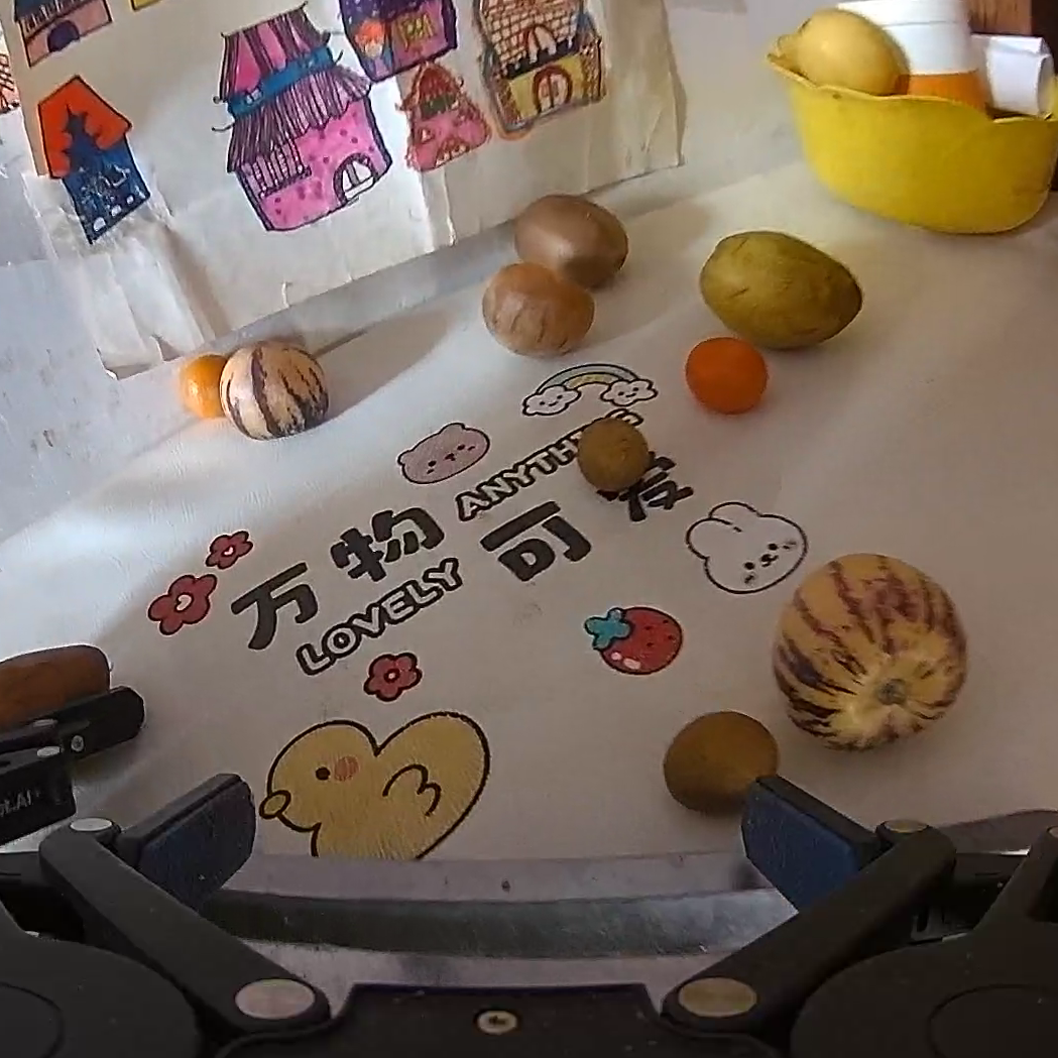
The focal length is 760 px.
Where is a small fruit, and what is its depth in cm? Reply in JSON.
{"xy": [719, 760], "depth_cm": 18.3}
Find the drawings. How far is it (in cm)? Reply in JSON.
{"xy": [329, 78], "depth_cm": 29.9}
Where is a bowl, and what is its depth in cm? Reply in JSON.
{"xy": [924, 158], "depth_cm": 31.2}
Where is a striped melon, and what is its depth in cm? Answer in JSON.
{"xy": [870, 650], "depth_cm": 16.8}
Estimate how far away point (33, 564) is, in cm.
33.4
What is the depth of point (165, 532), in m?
0.326
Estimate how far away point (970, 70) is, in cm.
29.4
